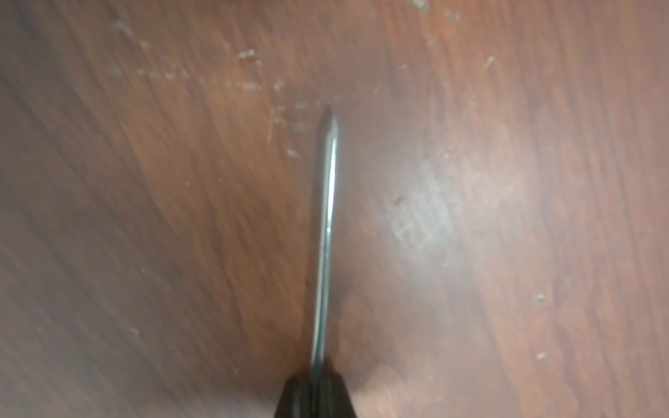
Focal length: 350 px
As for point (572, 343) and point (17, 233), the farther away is point (572, 343).
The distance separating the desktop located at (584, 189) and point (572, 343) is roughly four centimetres.
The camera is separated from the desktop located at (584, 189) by nine centimetres.
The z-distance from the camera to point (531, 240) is nine centimetres.
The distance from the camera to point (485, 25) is seven centimetres.
